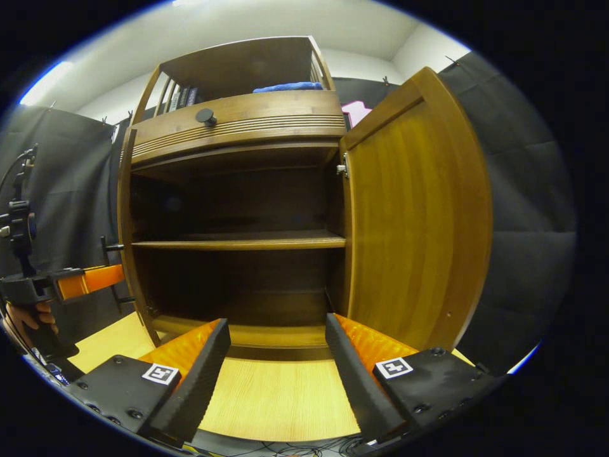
A string stretched from the wooden shoe cabinet @ (238, 136) to the blue cloth @ (289, 87) would measure 8.2 in.
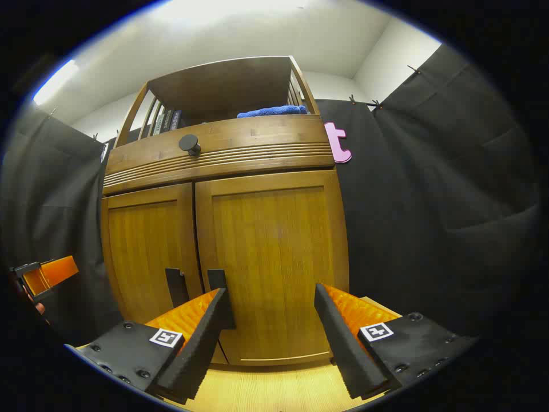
A string stretched from the shut cabinet @ (224, 241) to the spot at (407, 174) would measure 39.3 in.
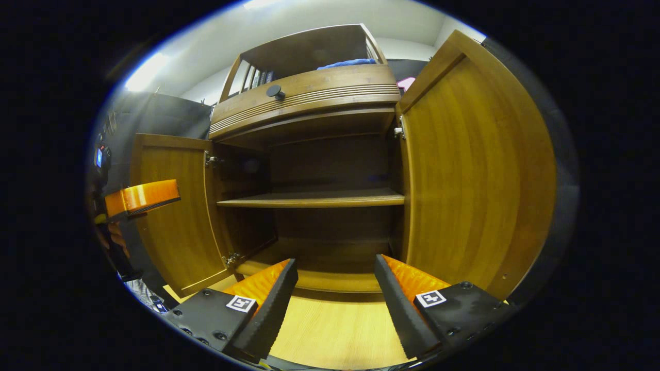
A string stretched from the spot at (424, 296) to the spot at (342, 181) would measure 26.2 in.
